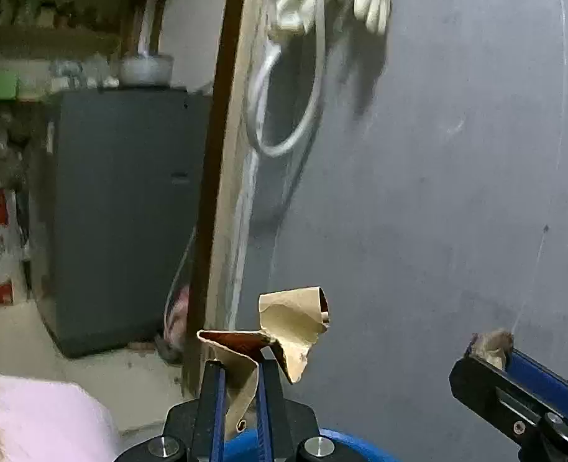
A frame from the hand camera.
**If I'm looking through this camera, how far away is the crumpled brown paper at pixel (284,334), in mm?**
It's 133 millimeters away.

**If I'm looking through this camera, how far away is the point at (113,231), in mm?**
It's 1052 millimeters away.

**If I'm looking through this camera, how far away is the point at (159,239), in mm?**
It's 1167 millimeters away.

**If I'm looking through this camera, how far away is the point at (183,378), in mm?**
It's 1056 millimeters away.

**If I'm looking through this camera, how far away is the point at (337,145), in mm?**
It's 798 millimeters away.

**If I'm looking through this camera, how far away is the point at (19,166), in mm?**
It's 1242 millimeters away.

